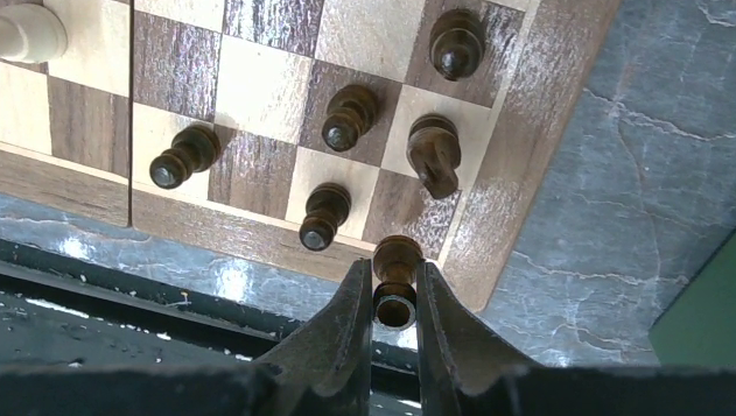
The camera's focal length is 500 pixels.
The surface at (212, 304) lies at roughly 26.1cm from the camera.
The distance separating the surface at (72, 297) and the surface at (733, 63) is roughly 31.0cm.
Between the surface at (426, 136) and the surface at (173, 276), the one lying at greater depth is the surface at (173, 276).
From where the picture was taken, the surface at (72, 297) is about 26.5cm away.
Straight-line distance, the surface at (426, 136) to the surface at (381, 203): 4.3cm.
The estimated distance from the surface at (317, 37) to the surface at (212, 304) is 15.8cm.
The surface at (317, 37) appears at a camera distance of 15.9cm.
